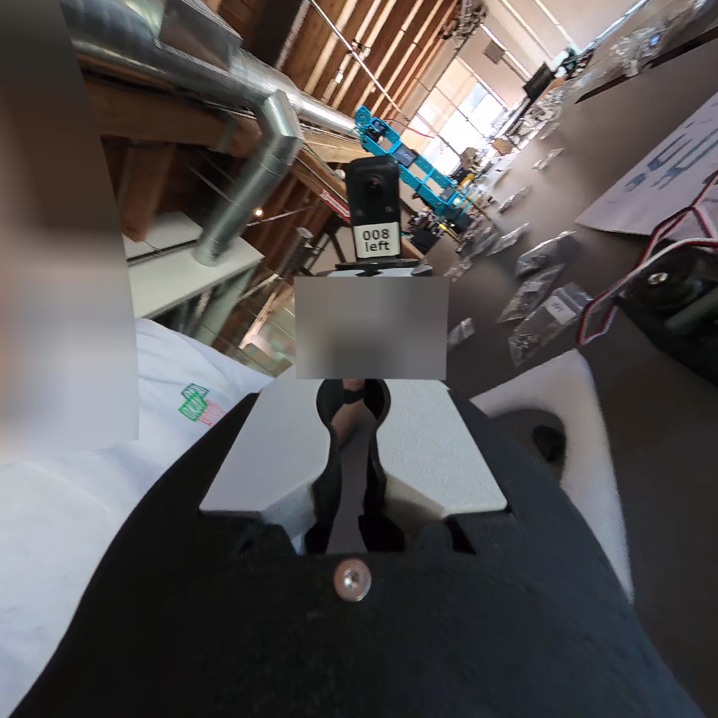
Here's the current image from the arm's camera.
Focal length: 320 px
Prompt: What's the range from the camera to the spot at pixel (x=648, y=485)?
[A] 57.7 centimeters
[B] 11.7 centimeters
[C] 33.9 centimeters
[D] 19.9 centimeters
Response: [B] 11.7 centimeters

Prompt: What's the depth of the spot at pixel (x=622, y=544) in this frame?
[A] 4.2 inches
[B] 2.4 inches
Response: [A] 4.2 inches

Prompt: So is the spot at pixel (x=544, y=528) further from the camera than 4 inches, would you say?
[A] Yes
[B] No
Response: [B] No

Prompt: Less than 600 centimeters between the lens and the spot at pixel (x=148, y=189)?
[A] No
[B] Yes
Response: [B] Yes

